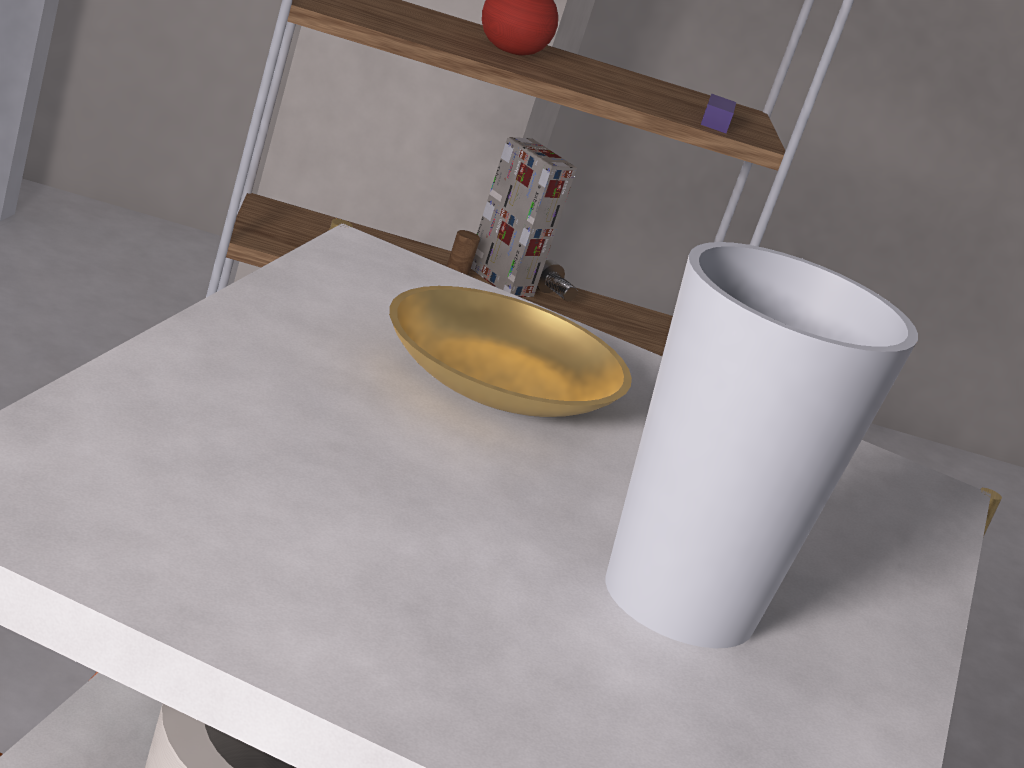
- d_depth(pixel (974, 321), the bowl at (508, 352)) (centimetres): 366.9
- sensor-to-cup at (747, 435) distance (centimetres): 49.0
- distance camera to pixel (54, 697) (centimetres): 250.2
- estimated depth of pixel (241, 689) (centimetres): 44.1
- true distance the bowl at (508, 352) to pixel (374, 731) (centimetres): 25.6
